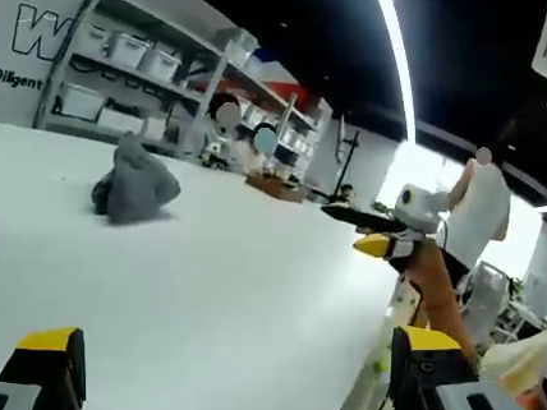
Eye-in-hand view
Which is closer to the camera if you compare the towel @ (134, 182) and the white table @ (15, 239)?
the white table
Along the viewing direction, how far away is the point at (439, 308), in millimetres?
approximately 374 millimetres
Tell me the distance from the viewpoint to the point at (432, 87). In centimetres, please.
approximately 337.4 centimetres
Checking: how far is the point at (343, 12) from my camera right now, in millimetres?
approximately 2483 millimetres
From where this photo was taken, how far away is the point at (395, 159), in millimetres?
approximately 5547 millimetres
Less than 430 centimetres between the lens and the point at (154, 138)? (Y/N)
Y
